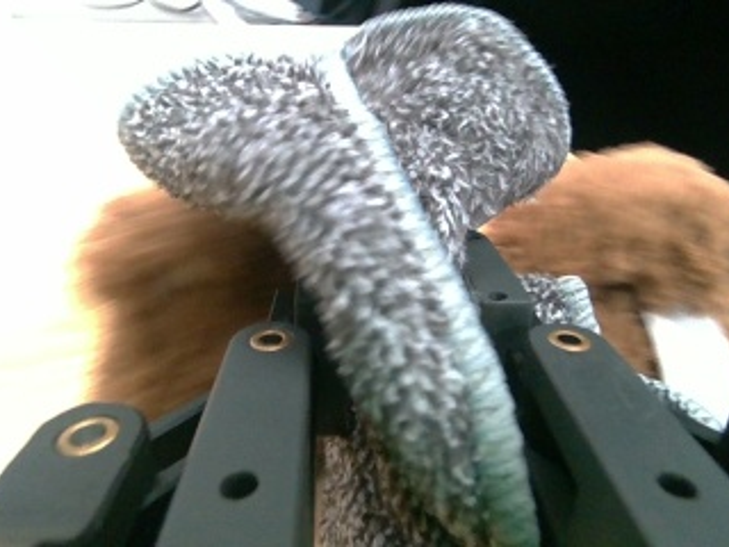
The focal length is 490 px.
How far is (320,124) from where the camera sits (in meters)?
0.08

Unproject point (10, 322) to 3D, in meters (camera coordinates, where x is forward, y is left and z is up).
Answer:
(0.205, 0.150, -0.021)

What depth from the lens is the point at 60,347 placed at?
0.675 feet

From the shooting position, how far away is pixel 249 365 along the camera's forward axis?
0.234 feet

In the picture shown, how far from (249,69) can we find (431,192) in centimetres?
3.9

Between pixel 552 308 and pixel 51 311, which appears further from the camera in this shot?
pixel 51 311

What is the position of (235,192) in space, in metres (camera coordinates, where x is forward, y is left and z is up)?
(0.081, 0.021, 0.013)

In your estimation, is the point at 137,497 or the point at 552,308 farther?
the point at 552,308

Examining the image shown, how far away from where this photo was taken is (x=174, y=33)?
40.9cm

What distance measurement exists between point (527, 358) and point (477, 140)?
0.145 ft

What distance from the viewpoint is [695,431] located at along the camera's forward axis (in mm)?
67

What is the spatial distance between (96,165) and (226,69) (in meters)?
0.23

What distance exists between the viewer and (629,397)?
0.207ft

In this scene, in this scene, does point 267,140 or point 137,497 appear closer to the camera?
point 137,497

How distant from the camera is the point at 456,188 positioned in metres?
0.09

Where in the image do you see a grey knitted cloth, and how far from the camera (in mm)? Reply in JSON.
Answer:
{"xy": [381, 249], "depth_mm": 73}

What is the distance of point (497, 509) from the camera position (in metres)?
0.07
